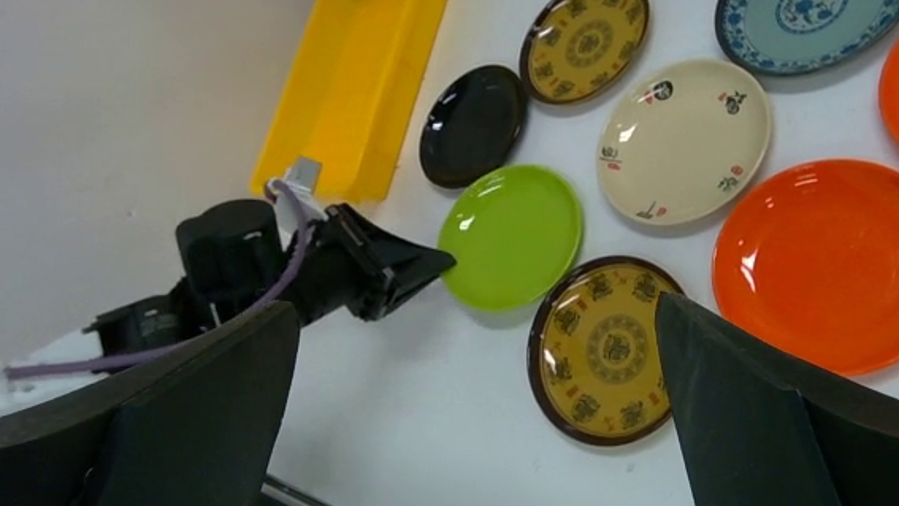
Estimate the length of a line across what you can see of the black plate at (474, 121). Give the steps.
Real size ≈ 14.9 cm
Opposite edges: (440, 186), (505, 67)
Size in the image = √((505 − 440)² + (186 − 67)²) = 136 px
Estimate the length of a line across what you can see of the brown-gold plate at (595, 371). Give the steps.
Real size ≈ 14.9 cm
Opposite edges: (592, 443), (611, 257)
Size in the image = √((611 − 592)² + (443 − 257)²) = 187 px
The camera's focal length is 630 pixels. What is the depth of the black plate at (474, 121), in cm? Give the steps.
Distance from the camera = focal length × real size ÷ size in the image = 630 × 14.9 ÷ 136 = 69.0 cm
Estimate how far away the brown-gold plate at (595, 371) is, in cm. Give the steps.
Distance from the camera = focal length × real size ÷ size in the image = 630 × 14.9 ÷ 187 = 50.2 cm
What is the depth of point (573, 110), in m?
0.621
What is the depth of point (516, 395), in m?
0.549
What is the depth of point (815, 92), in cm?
47.3
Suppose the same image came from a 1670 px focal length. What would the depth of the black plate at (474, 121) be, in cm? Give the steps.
Distance from the camera = focal length × real size ÷ size in the image = 1670 × 14.9 ÷ 136 = 183.0 cm
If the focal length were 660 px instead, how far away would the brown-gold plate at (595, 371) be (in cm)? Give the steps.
Distance from the camera = focal length × real size ÷ size in the image = 660 × 14.9 ÷ 187 = 52.6 cm
